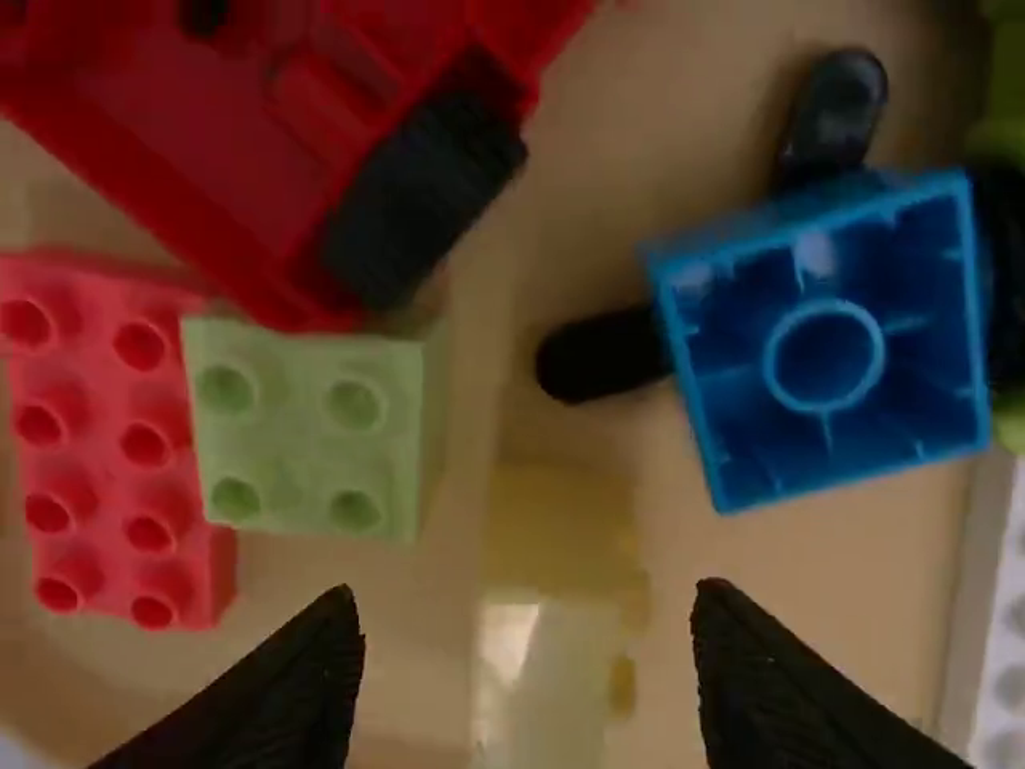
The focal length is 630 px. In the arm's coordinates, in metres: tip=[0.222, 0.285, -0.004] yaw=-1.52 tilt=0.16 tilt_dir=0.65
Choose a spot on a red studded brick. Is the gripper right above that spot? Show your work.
Red studded brick: at (120, 434)
Spot straight below the gripper: (529, 617)
Gap right in the picture: about -0.066 m
Gap up in the picture: about 0.025 m
Picture right, in the arm's axes = (cos(yaw), sin(yaw)) = (cos(-1.52), sin(-1.52)) = (0.051, -0.999)
Picture up, in the arm's axes = (-sin(yaw), cos(yaw)) = (0.999, 0.051)
Move = gap right * picture right + gap up * picture up = -0.066 * (0.051, -0.999) + 0.025 * (0.999, 0.051) = (0.022, 0.067) m
Target = tip + move = (0.222, 0.285) + (0.022, 0.067) = (0.244, 0.352) m
Length of the move = sqrt(0.022^2 + 0.067^2) = 0.071 m
Lined up (within 0.02 m)? 0.071 >= 0.02, so no
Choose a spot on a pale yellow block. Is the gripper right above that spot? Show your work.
Pale yellow block: at (562, 539)
Spot straight below the gripper: (529, 617)
Gap right in the picture: about 0.005 m
Gap up in the picture: about 0.013 m
Picture right, in the arm's axes = (cos(yaw), sin(yaw)) = (cos(-1.52), sin(-1.52)) = (0.051, -0.999)
Picture up, in the arm's axes = (-sin(yaw), cos(yaw)) = (0.999, 0.051)
Move = gap right * picture right + gap up * picture up = 0.005 * (0.051, -0.999) + 0.013 * (0.999, 0.051) = (0.013, -0.004) m
Target = tip + move = (0.222, 0.285) + (0.013, -0.004) = (0.235, 0.281) m
Length of the move = sqrt(0.013^2 + (-0.004)^2) = 0.014 m
Lined up (within 0.02 m)? 0.014 < 0.02, so yes
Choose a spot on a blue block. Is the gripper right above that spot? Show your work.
Blue block: at (937, 345)
Spot straight below the gripper: (529, 617)
Gap right in the picture: about 0.048 m
Gap up in the picture: about 0.045 m
Picture right, in the arm's axes = (cos(yaw), sin(yaw)) = (cos(-1.52), sin(-1.52)) = (0.051, -0.999)
Picture up, in the arm's axes = (-sin(yaw), cos(yaw)) = (0.999, 0.051)
Move = gap right * picture right + gap up * picture up = 0.048 * (0.051, -0.999) + 0.045 * (0.999, 0.051) = (0.047, -0.046) m
Target = tip + move = (0.222, 0.285) + (0.047, -0.046) = (0.269, 0.239) m
Length of the move = sqrt(0.047^2 + (-0.046)^2) = 0.066 m
Lined up (within 0.02 m)? 0.066 >= 0.02, so no
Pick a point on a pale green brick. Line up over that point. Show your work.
Pale green brick: at (306, 425)
Spot straight below the gripper: (529, 617)
Gap right in the picture: about -0.031 m
Gap up in the picture: about 0.031 m
Picture right, in the arm's axes = (cos(yaw), sin(yaw)) = (cos(-1.52), sin(-1.52)) = (0.051, -0.999)
Picture up, in the arm's axes = (-sin(yaw), cos(yaw)) = (0.999, 0.051)
Move = gap right * picture right + gap up * picture up = -0.031 * (0.051, -0.999) + 0.031 * (0.999, 0.051) = (0.029, 0.033) m
Target = tip + move = (0.222, 0.285) + (0.029, 0.033) = (0.251, 0.318) m
Length of the move = sqrt(0.029^2 + 0.033^2) = 0.044 m
Already lined up (within 0.02 m)? 0.044 >= 0.02, so no
